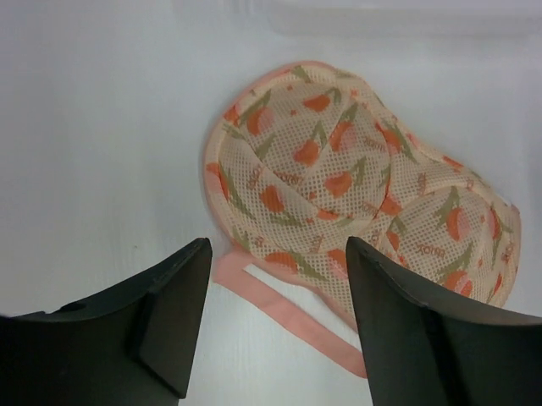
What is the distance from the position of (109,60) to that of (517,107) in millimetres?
395

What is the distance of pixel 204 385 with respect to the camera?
11.05 inches

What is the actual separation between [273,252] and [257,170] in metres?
0.069

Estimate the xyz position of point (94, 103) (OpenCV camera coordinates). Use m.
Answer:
(-0.151, -0.084, 0.274)

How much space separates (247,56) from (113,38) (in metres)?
0.114

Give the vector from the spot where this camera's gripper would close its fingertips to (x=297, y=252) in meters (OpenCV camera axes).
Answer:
(0.017, 0.021, 0.122)

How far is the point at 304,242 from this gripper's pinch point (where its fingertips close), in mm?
120

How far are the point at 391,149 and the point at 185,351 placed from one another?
0.230 m

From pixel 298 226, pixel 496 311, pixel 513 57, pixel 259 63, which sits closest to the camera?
pixel 496 311

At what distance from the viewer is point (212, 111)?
289mm

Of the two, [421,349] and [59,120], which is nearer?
[421,349]

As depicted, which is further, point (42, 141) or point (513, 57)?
point (513, 57)

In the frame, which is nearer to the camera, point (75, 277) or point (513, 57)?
point (75, 277)

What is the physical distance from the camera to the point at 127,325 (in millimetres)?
70

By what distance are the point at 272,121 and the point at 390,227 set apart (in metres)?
0.130

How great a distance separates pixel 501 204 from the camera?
298mm

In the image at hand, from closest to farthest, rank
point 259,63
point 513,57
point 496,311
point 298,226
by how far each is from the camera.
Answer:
point 496,311 → point 298,226 → point 259,63 → point 513,57

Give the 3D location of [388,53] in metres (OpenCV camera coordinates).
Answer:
(0.109, -0.145, 0.316)

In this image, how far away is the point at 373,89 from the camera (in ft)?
1.028

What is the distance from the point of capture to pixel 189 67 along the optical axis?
287 mm

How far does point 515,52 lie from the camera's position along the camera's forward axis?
33.9 centimetres

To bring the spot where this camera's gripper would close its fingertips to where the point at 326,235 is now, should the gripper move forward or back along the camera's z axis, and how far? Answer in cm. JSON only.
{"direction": "forward", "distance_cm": 11.6}

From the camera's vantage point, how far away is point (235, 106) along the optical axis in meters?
0.279

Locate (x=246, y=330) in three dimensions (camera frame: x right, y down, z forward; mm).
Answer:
(-26, 111, 287)

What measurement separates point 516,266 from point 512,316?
0.308 meters

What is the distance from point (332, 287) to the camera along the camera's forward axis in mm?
276

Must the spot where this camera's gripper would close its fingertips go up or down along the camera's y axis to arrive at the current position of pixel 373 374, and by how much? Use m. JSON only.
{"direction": "down", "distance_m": 0.037}
